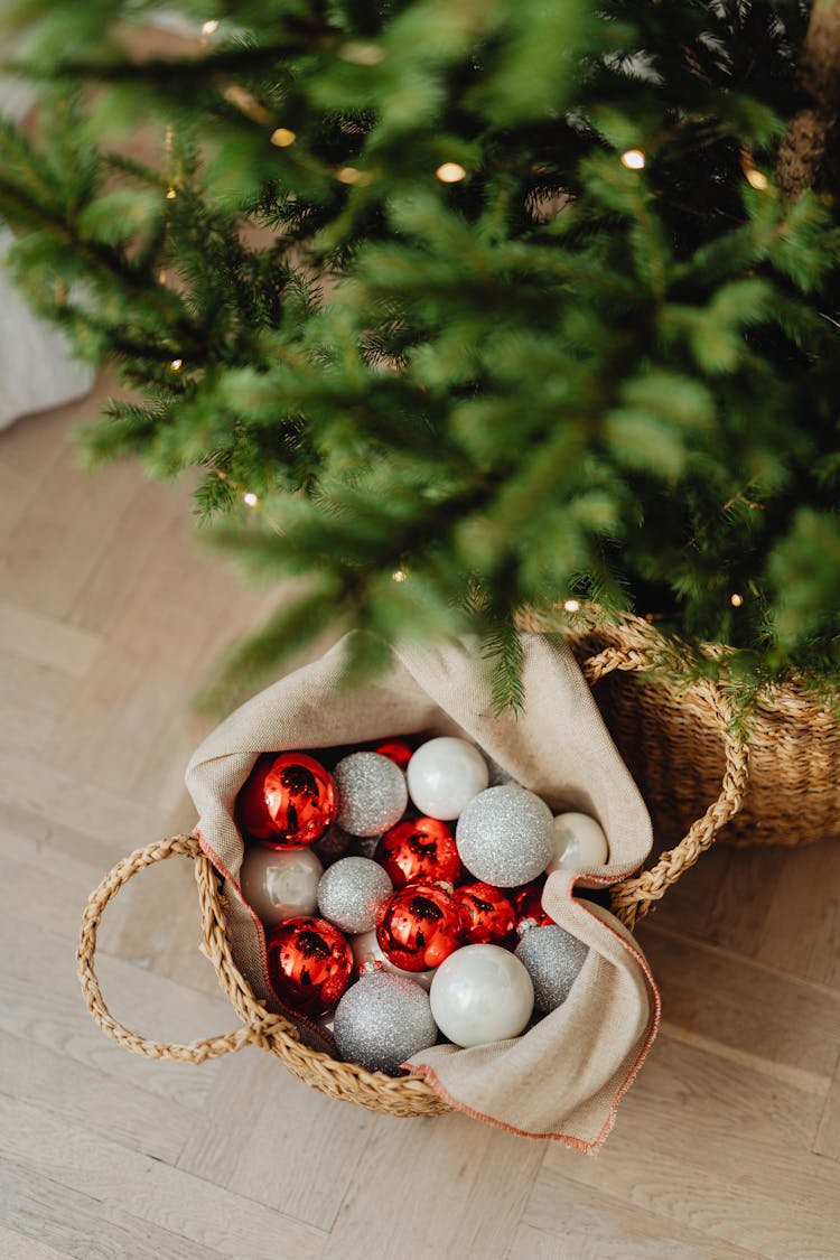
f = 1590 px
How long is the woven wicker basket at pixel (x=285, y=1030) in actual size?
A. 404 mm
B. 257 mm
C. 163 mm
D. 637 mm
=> A.
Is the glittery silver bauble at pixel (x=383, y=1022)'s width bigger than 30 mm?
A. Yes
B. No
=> A.
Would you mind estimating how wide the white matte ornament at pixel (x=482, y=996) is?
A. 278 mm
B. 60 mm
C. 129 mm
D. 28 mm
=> B.
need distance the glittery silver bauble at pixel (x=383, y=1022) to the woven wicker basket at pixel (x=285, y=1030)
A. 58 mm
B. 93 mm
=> A.
